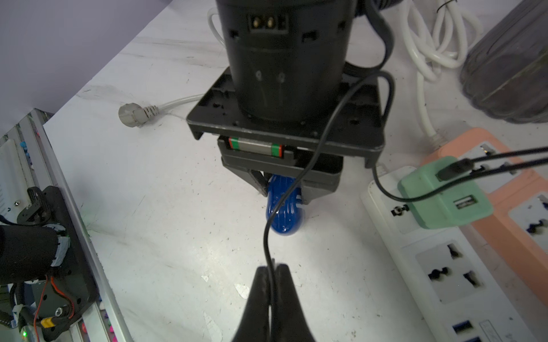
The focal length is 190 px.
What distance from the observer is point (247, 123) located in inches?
3.87

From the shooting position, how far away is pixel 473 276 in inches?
5.72

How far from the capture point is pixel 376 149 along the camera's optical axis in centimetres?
8.0

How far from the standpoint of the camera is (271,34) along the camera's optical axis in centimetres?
7.3

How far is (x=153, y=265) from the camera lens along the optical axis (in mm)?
237

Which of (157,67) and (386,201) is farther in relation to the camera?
(157,67)

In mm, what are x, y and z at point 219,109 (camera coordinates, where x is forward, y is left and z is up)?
(107, 29, 30)

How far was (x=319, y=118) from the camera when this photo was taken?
96 millimetres

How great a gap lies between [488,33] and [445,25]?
57 mm

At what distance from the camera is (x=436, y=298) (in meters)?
0.145

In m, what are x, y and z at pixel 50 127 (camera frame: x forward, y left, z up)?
(0.371, 0.426, 0.071)

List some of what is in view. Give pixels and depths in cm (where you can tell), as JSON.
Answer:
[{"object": "thin black cable", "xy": [266, 242]}, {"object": "mint-green adapter", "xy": [441, 198], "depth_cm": 12.5}, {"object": "electric shaver", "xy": [283, 213]}, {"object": "white cord", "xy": [427, 44]}, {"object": "white power strip", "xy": [444, 267], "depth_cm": 15.0}]

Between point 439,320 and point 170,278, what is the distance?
257 millimetres

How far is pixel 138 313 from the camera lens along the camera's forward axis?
0.222 m

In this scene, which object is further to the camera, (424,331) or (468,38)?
(468,38)

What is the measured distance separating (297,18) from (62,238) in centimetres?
37.9

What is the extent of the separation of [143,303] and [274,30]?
0.291 metres

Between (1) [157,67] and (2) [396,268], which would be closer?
(2) [396,268]
